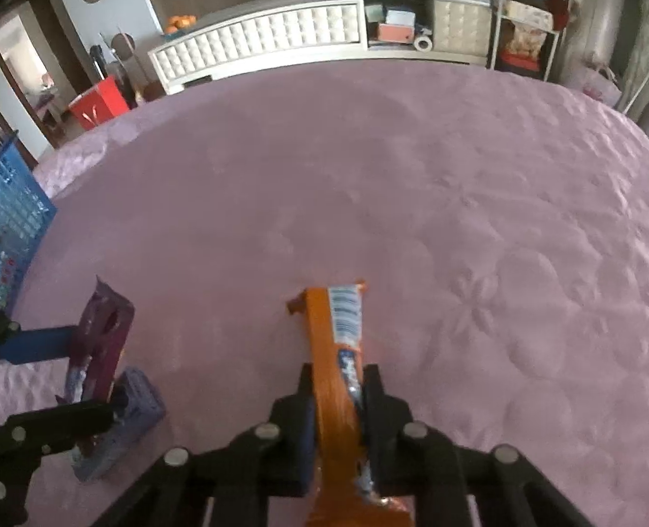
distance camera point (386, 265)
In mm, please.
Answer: 158 mm
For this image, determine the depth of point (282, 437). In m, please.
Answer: 0.075 m
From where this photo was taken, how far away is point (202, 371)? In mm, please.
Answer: 144 mm
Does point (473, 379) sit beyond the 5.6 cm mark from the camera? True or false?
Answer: True
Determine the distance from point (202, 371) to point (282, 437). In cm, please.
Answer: 8.8 cm
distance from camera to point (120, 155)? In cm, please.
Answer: 30.3 cm
